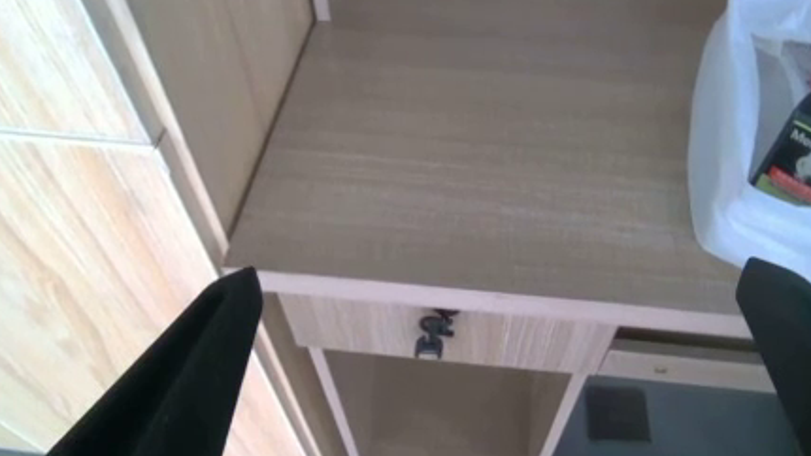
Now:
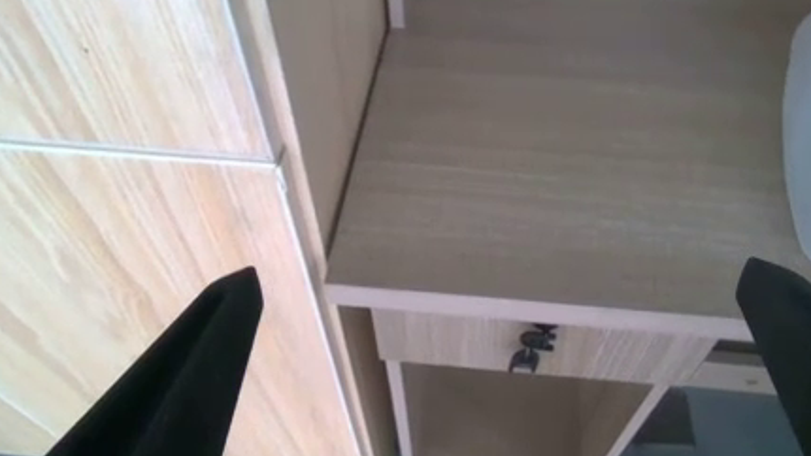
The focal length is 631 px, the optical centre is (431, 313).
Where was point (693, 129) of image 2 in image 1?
[604, 120]
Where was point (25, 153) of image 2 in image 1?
out of view
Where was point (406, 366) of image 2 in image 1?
[329, 353]
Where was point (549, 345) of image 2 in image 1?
[449, 331]
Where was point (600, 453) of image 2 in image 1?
[539, 445]
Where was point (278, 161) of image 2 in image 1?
[156, 143]
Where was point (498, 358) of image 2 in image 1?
[406, 344]
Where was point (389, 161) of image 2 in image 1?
[300, 149]
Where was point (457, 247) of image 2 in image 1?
[356, 233]
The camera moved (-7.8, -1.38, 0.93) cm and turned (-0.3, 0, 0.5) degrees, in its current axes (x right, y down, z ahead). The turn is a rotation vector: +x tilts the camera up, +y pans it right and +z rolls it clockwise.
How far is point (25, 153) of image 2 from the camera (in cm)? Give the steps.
In image 1: out of view, so can't triangulate
Depth by eye ≈ 38.7 cm
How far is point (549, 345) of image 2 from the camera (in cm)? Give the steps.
In image 1: (449, 331)
Lens distortion: small
Without the rotation = (449, 331) rotated by (0.3, 0, -0.5) degrees = (449, 328)
Parallax in x = 449 − 549 = -100 px
Pixels from centre = 449 − 431 = 18 px
Depth = (focal length × move right − pixels from centre × move ahead) ÷ parallax = (631 × (-7.8) − 18 × 0.93) ÷ (-100) = (-4921.8 − 16.74) ÷ (-100) = -4938.54 ÷ (-100) = 49.4 cm
